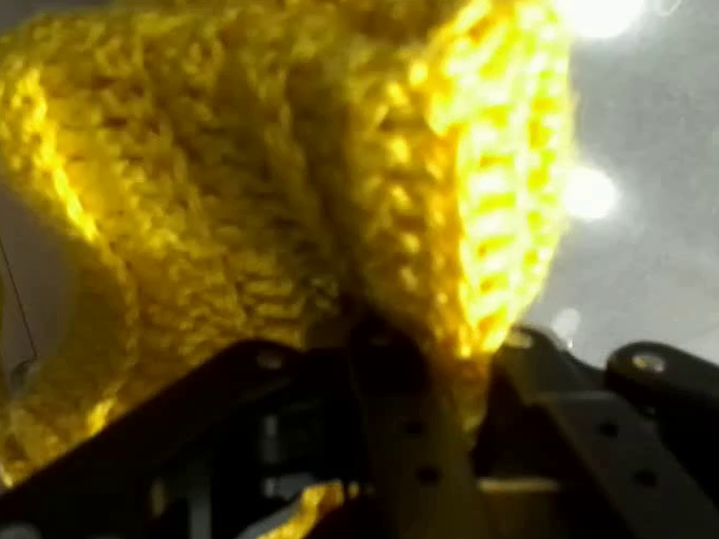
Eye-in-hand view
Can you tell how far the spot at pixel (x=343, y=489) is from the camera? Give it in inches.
5.1
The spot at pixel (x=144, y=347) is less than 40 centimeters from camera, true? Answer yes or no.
yes
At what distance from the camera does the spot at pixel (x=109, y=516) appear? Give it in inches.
3.4
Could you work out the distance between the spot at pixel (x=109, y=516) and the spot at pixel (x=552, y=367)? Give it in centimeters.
7.0
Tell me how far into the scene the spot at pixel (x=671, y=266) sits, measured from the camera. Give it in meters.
0.240
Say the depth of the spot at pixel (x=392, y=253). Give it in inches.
4.7
